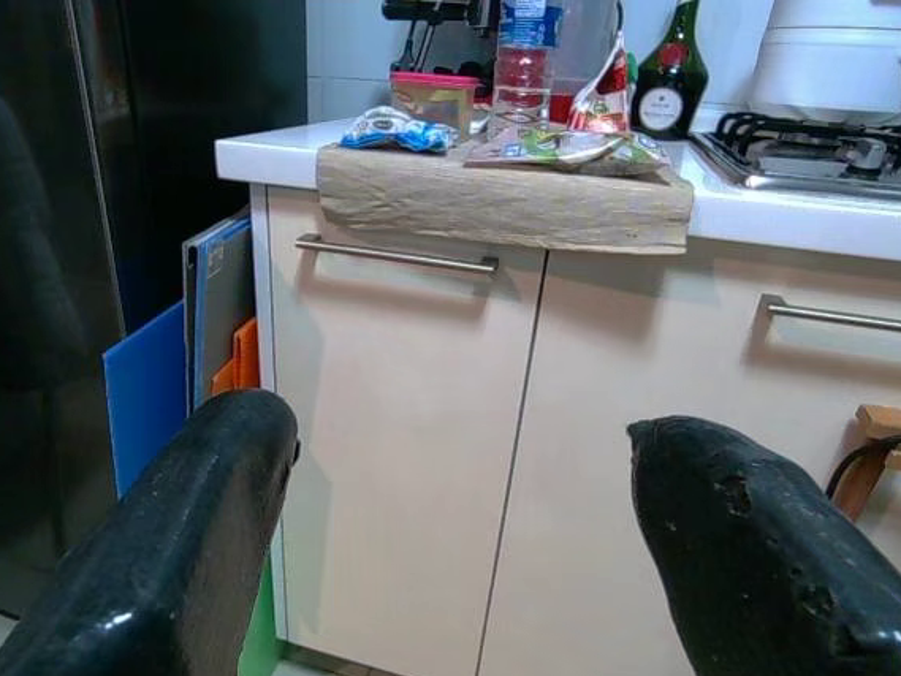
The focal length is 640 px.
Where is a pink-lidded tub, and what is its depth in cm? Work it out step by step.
Location: (433, 97)
Endpoints: (392, 94), (472, 107)
Size in the image = √((472 − 392)² + (107 − 94)²) = 81 px
Real size ≈ 8.7 cm
Depth = focal length × real size / size in the image = 640 × 8.7 / 81 = 68.7 cm
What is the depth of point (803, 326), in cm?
54.2
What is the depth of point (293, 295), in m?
0.667
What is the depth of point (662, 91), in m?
0.839
